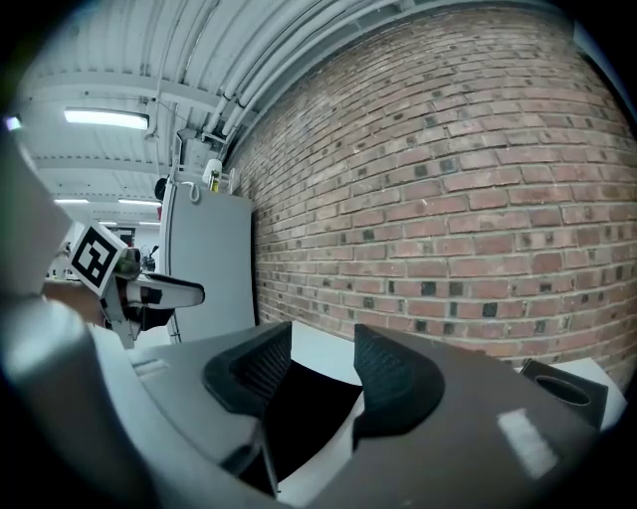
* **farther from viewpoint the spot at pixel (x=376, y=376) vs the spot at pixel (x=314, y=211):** The spot at pixel (x=314, y=211).
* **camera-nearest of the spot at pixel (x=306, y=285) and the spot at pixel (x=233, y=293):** The spot at pixel (x=306, y=285).
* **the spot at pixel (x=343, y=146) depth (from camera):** 21.7 in.
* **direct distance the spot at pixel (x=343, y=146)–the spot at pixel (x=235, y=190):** 54.2 in.
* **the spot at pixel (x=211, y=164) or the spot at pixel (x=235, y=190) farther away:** The spot at pixel (x=235, y=190).
